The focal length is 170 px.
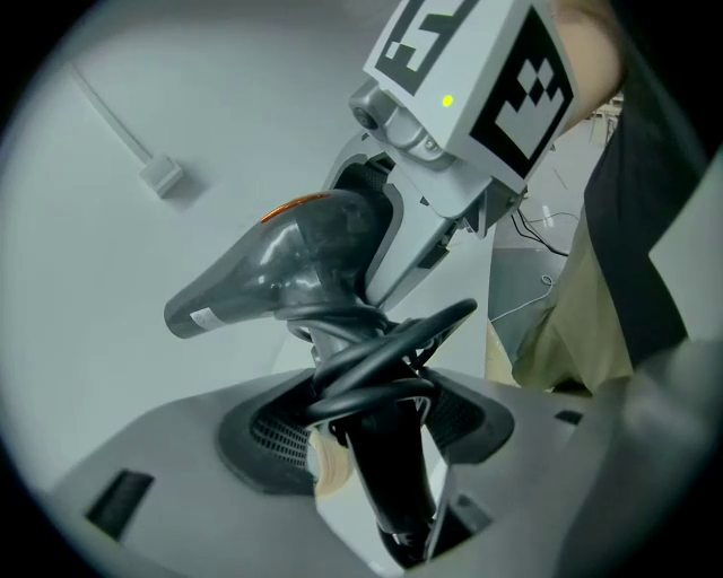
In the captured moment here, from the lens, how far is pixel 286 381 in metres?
0.08

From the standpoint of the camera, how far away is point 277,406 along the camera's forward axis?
0.06 metres

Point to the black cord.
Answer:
(380, 361)

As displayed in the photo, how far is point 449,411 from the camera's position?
76 mm

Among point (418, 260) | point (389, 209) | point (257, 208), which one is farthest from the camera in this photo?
point (257, 208)

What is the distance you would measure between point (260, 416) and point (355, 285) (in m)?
0.08

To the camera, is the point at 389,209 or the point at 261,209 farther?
the point at 261,209

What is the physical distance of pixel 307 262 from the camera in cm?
9.5

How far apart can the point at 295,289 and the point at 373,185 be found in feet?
0.31

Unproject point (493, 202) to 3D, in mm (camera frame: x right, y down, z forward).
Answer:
(66, -43, 69)

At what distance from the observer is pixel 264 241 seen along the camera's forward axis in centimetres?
9.5

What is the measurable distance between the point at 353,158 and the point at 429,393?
16.5 centimetres

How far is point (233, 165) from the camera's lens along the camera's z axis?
368 millimetres

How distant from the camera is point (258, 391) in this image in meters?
0.07

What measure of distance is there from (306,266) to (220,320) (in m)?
0.08

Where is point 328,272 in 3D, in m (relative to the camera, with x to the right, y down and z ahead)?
(-0.021, -0.008, 0.098)

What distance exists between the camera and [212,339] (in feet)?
1.23

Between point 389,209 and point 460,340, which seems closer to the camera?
point 389,209
